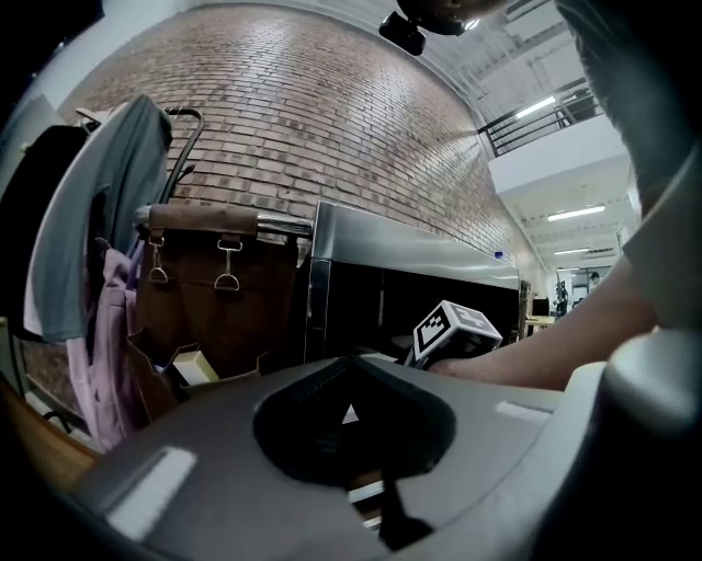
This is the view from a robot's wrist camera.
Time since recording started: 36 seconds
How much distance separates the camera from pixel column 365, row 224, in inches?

8.8 inches.

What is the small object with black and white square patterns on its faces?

It looks like a cube with printed visual markers on its sides.

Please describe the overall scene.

This is a wide-angle indoor view of a large room with a high ceiling and bright strip lights. Clothes and a brown bag hang on the left, and a person's arm reaches in from the right near a marker cube. A dark gripper-like device fills the bottom of the view.

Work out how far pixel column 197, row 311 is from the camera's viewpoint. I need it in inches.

6.5 inches.

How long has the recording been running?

36 seconds

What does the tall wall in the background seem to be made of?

It seems to be made of bricks.

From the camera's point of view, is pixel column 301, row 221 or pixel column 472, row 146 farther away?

Pixel column 472, row 146.

